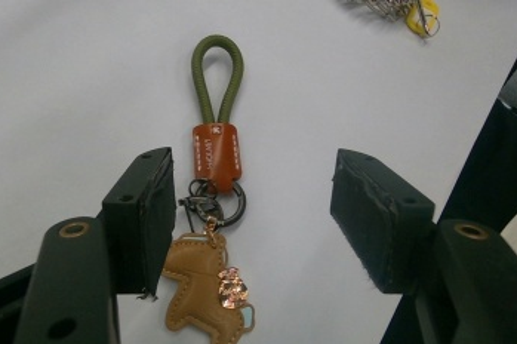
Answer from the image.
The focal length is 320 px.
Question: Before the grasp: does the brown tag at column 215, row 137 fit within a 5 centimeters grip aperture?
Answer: Yep

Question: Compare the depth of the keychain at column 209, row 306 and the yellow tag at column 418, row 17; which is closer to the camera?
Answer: The keychain, it seems.

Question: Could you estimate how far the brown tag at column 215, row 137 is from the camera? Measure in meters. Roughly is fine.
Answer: Approximately 0.18 meters.

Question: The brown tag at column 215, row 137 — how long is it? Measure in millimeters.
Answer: Maybe 38 millimeters.

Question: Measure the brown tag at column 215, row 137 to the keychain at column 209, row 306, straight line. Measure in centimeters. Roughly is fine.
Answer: approx 9 centimeters

